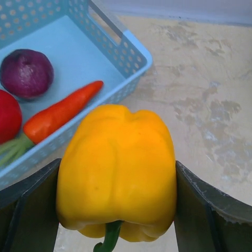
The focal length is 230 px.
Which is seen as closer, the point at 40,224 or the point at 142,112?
the point at 40,224

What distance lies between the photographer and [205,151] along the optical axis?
371 mm

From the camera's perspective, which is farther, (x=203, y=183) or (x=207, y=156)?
(x=207, y=156)

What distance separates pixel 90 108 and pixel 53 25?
0.219 m

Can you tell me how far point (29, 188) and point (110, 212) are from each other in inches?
1.44

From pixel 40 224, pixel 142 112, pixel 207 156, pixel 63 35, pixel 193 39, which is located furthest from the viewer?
pixel 193 39

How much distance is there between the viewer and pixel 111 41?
1.160 feet

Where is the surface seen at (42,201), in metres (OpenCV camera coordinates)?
(-0.037, 0.033, 0.100)

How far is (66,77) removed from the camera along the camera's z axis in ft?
1.229

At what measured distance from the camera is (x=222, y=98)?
1.338 feet

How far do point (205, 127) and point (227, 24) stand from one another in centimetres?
24.3

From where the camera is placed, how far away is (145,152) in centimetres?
11.7

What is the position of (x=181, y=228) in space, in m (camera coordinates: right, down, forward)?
(0.027, 0.050, 0.108)

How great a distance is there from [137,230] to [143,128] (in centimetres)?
5.5

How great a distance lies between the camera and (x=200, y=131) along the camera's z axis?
38.1 centimetres

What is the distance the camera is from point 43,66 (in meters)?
0.321

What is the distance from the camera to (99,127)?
0.124 metres
